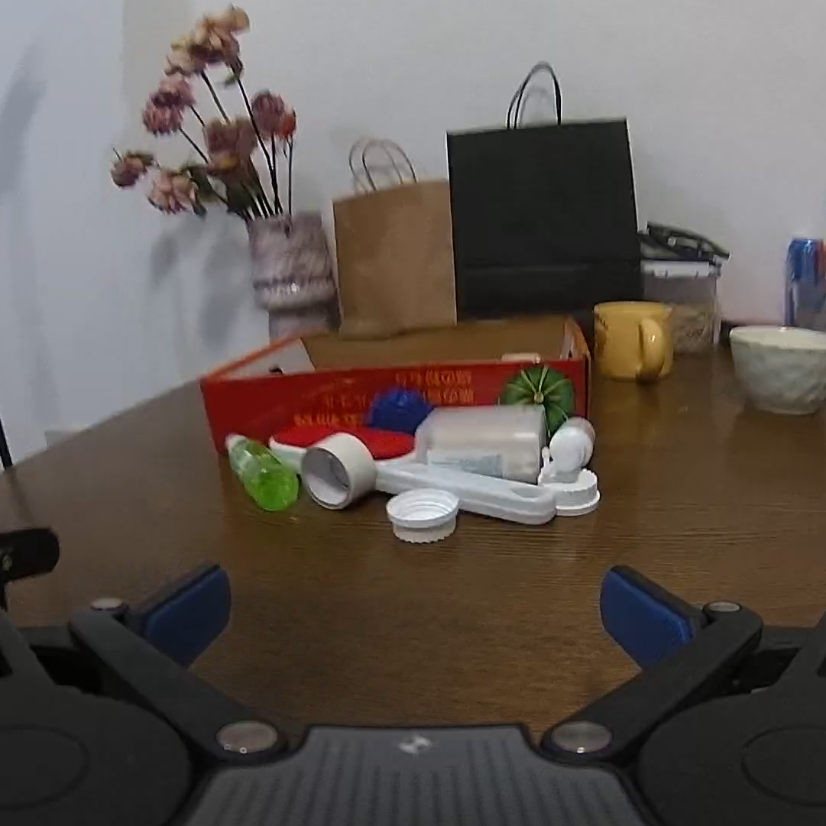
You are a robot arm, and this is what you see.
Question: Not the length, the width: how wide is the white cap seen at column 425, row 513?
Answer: 3.8 cm

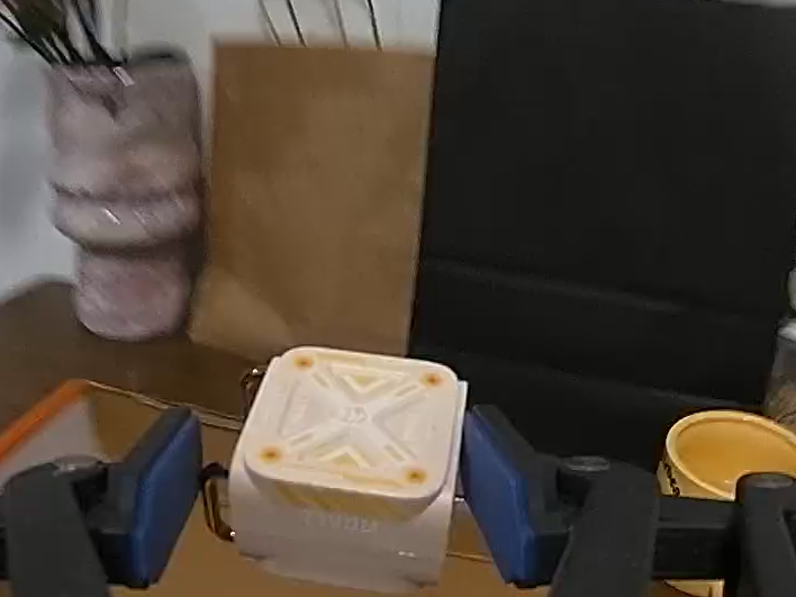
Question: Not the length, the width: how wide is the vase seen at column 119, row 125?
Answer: 12.6 cm

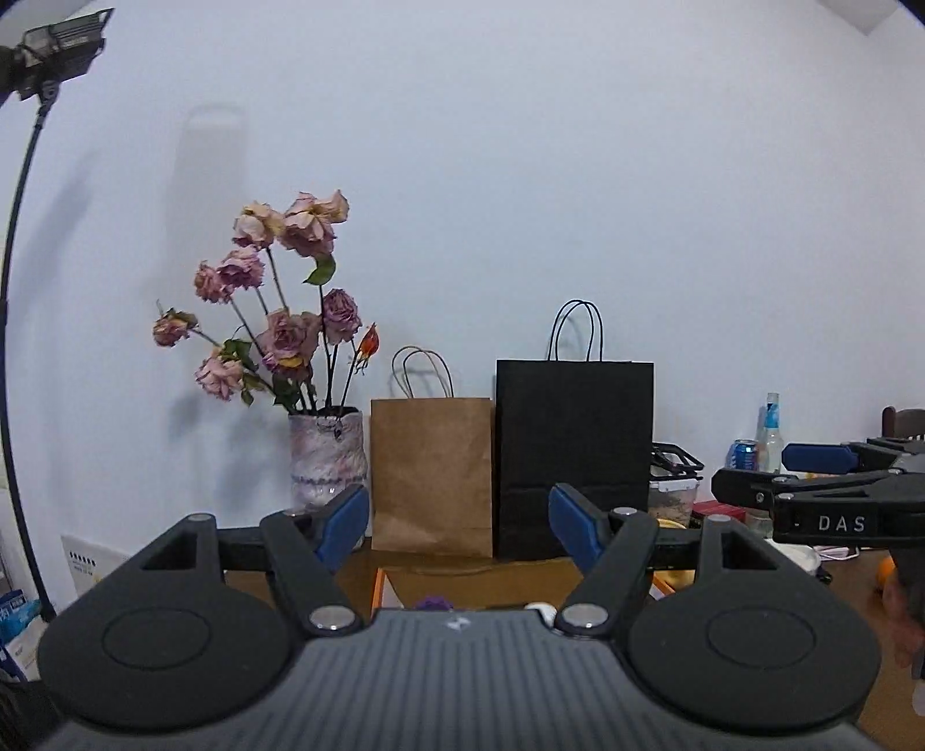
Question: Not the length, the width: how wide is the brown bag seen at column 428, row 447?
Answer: 20.9 cm

